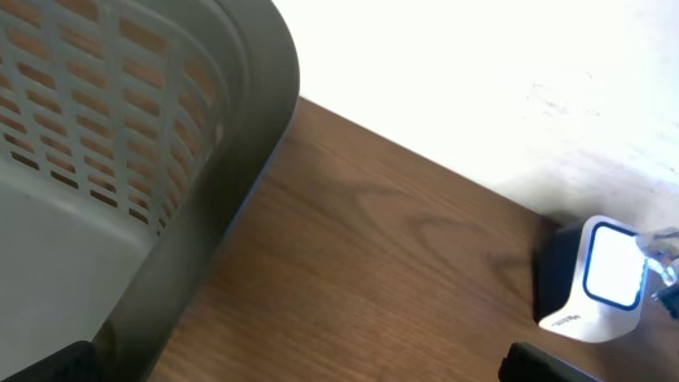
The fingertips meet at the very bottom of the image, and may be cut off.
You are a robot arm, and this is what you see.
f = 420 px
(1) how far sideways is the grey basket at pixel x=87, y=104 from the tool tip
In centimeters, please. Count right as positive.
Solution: -12.8
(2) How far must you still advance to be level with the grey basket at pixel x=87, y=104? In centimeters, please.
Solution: 19.2
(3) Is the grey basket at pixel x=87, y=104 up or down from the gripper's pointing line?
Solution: up
